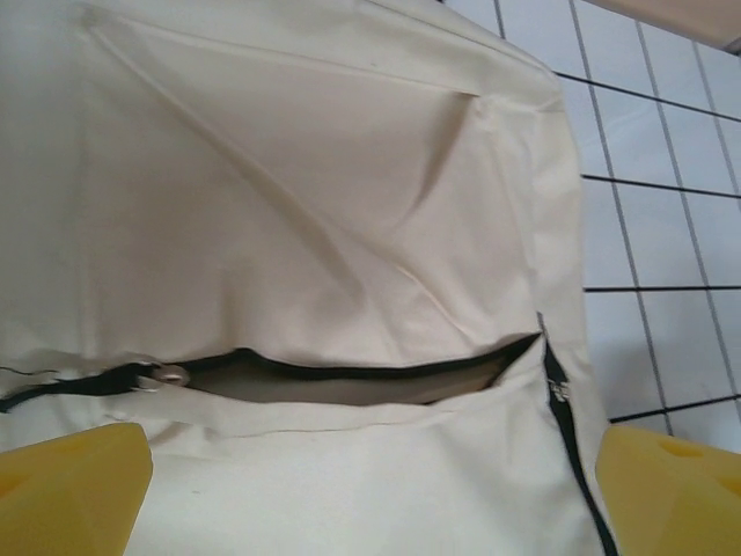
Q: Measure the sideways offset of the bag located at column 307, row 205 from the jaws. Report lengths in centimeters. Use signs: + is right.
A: -3.0
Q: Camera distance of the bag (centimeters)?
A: 20.7
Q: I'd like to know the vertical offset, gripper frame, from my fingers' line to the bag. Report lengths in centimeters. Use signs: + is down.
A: -1.0
